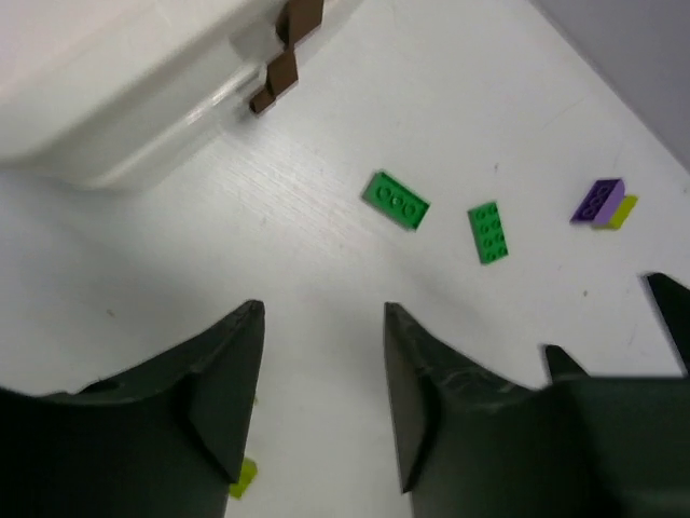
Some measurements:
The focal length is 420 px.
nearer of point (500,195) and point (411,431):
point (411,431)
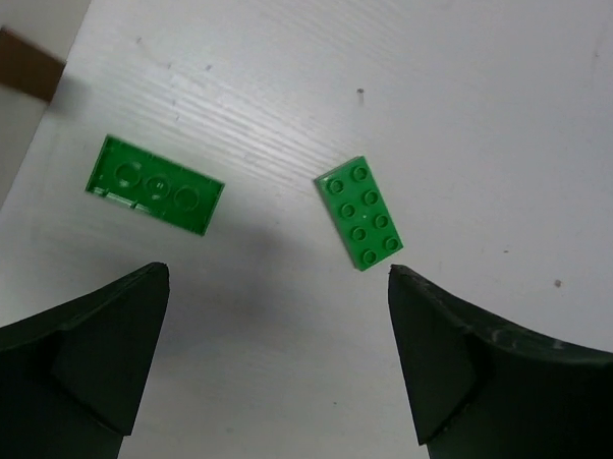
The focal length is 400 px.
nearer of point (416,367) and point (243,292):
point (416,367)
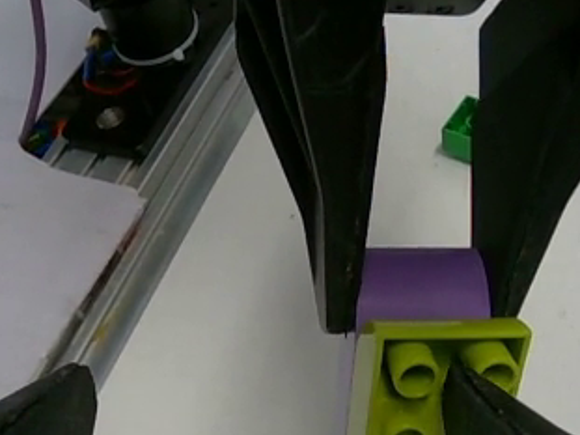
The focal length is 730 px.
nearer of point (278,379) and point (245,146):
point (278,379)
